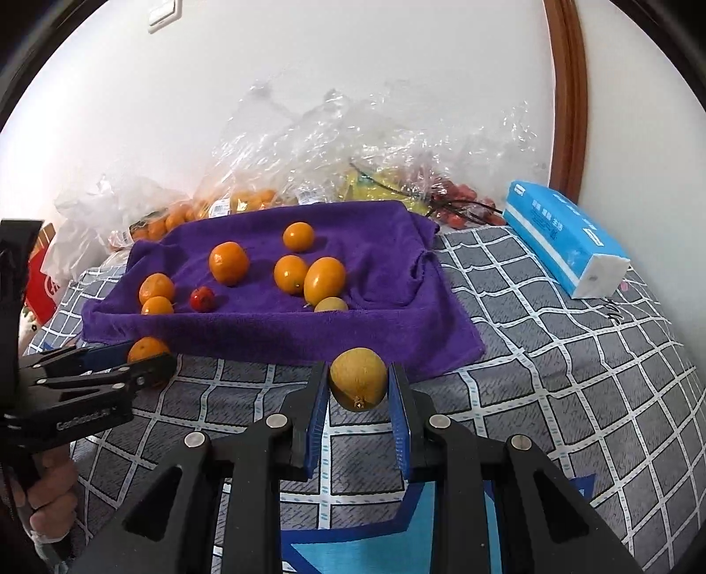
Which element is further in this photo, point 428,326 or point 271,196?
point 271,196

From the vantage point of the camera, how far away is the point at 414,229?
25.1 cm

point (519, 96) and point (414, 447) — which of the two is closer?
point (414, 447)

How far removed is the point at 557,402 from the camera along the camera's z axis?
4.93 inches

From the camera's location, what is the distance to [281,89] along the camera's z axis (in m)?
0.353

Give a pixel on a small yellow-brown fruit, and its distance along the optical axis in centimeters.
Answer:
[358, 384], 10.5 centimeters

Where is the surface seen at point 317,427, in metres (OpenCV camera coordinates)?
(-0.013, 0.041, 0.080)

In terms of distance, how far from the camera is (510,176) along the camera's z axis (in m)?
0.384

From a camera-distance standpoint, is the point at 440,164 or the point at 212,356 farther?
the point at 440,164

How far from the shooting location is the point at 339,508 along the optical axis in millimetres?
104

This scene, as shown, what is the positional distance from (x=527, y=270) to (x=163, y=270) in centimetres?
41.3

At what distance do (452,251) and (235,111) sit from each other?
38.2 centimetres

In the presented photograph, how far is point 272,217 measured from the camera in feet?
1.078

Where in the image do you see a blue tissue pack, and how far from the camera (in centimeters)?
(560, 238), 20.6 centimeters

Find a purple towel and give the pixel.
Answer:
(397, 309)

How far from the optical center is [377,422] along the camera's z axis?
13.8 cm

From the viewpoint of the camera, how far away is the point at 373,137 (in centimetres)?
32.6

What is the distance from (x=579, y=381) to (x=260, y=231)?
372 millimetres

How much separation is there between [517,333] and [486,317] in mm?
29

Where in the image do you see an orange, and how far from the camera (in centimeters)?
(148, 348), 15.7 centimeters

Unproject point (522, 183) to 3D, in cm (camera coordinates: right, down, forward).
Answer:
(19.7, -14.0, 26.1)
